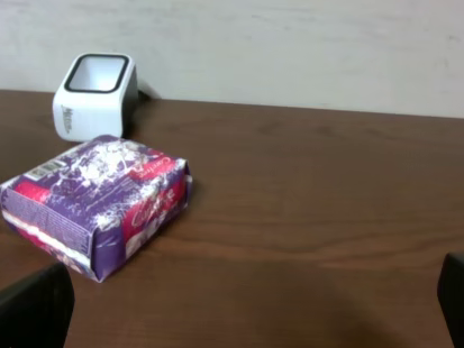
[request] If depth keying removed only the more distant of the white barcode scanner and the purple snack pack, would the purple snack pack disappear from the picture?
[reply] no
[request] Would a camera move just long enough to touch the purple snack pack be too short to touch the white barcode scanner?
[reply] yes
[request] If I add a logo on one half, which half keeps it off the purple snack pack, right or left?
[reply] right
